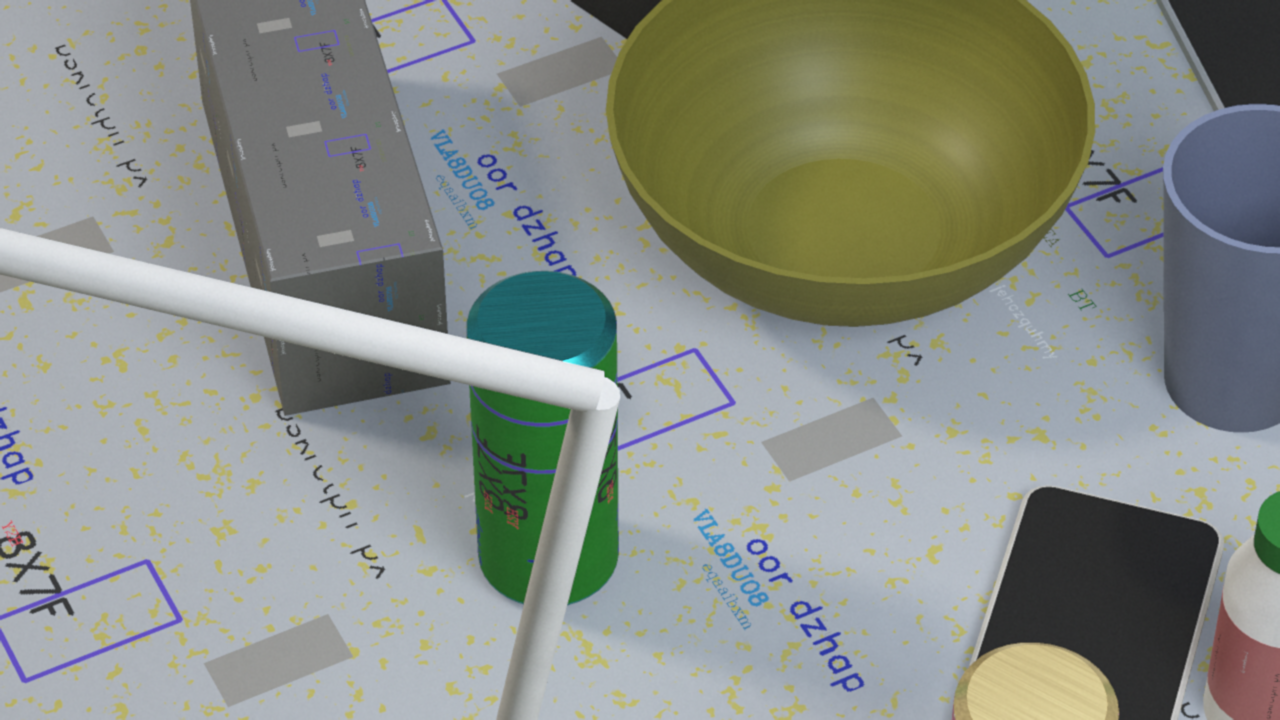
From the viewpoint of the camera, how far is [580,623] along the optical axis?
4.581 feet

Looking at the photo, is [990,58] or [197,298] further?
[990,58]

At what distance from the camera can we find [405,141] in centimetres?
145.8

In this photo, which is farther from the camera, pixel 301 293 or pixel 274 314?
pixel 301 293

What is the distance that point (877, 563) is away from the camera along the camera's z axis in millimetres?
1415

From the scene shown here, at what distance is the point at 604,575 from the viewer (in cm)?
139.9

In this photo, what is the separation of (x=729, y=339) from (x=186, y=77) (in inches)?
10.78

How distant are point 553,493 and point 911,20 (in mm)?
568

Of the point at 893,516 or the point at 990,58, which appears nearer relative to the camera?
the point at 893,516

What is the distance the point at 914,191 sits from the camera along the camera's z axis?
1543mm

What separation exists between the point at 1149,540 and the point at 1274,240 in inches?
5.30

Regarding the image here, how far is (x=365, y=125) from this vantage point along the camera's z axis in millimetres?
1464

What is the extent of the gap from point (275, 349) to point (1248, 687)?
39.3 centimetres

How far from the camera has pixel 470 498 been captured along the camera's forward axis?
1437 mm

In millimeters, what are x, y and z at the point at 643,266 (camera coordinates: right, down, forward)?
(1, -38, 1520)

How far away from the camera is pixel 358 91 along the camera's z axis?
1.477 metres

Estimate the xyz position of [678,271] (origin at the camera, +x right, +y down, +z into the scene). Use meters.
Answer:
(0.016, -0.036, 1.518)
